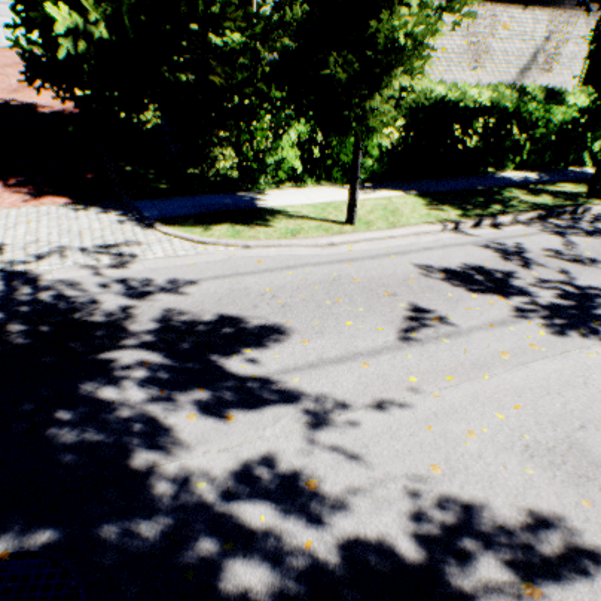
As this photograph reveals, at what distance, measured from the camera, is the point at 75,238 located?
883cm

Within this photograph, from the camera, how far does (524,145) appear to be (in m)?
14.7

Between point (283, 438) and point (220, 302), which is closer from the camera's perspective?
point (283, 438)

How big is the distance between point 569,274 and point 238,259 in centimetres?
589

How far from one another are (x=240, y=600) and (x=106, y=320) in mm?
4353

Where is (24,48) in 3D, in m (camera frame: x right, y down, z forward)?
(-5.46, -4.89, 10.35)

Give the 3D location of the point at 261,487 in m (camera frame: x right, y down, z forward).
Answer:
(-0.36, 1.69, 4.11)

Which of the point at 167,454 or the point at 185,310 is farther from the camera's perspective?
the point at 185,310

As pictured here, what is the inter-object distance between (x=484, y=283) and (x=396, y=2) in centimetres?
437

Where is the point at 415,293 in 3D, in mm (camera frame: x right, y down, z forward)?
(1840, -64, 7625)

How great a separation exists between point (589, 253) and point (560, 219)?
6.87ft

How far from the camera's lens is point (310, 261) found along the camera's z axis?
8.52 m

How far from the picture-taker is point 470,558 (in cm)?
355

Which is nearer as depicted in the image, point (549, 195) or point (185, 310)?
point (185, 310)

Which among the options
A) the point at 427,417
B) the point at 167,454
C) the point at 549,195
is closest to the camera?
the point at 167,454

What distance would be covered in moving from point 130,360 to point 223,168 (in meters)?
8.18

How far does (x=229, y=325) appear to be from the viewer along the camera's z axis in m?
6.53

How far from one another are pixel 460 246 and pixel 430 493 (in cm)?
639

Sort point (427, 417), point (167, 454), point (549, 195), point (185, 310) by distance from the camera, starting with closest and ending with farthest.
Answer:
1. point (167, 454)
2. point (427, 417)
3. point (185, 310)
4. point (549, 195)

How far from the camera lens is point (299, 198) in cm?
1137

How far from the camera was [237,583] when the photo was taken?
10.9ft

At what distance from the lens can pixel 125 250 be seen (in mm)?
8481

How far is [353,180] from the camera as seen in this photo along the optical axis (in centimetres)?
949
